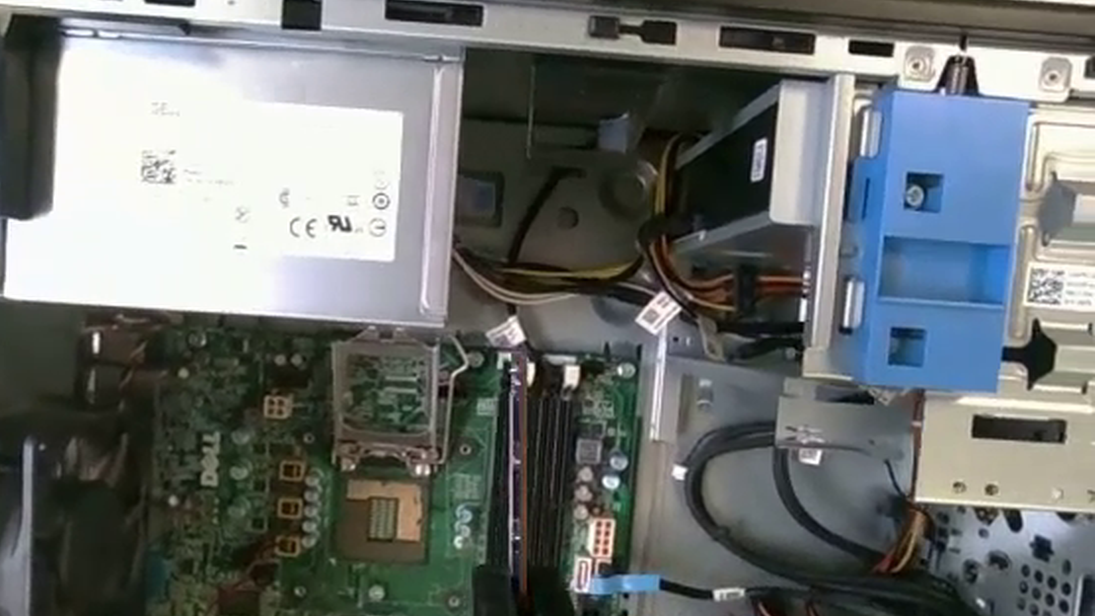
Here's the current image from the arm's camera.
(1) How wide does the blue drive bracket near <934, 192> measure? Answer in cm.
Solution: About 4.6 cm.
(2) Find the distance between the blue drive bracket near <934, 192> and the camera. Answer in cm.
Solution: The camera is 21.7 cm from the blue drive bracket near <934, 192>.
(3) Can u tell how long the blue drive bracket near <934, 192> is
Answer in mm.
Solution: Roughly 80 mm.
